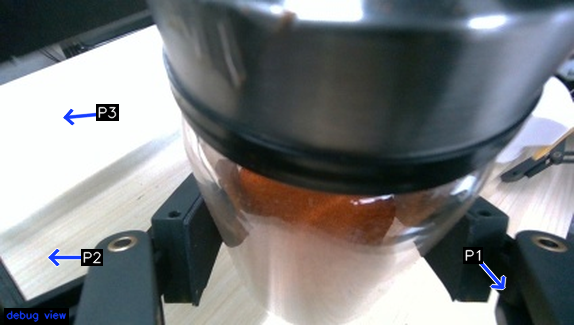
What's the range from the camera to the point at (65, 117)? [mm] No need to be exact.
338 millimetres

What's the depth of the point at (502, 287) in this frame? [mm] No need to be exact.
68 millimetres

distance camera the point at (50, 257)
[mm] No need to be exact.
236 millimetres

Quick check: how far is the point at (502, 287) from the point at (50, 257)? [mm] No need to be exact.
299 millimetres

